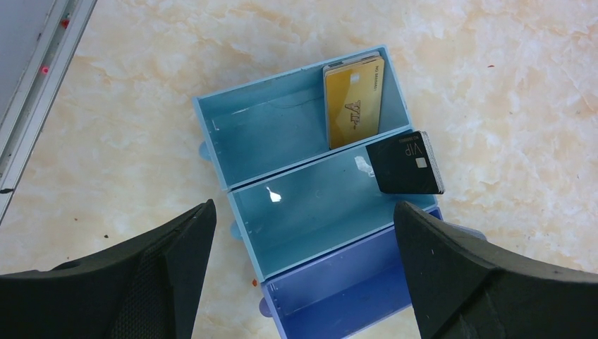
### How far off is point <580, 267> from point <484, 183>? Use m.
0.18 m or so.

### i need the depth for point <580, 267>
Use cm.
Close to 39 cm.

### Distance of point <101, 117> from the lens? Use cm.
I'd say 28 cm.

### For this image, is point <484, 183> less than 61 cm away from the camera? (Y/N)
Y

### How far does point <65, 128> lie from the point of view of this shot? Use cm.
That's 28 cm.

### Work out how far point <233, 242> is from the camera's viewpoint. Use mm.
Close to 306 mm.

